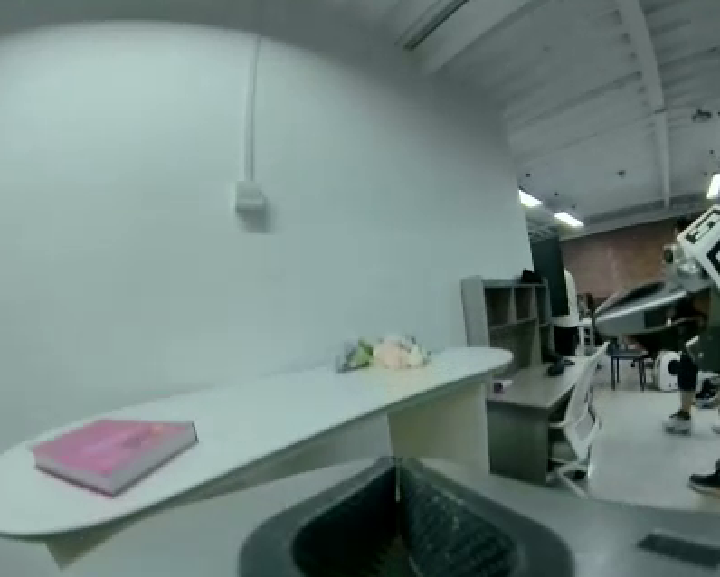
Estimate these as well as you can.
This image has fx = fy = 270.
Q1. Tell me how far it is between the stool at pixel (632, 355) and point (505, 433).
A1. 245 cm

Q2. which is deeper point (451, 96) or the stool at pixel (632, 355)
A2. the stool at pixel (632, 355)

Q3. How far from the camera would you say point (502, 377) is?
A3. 134 cm

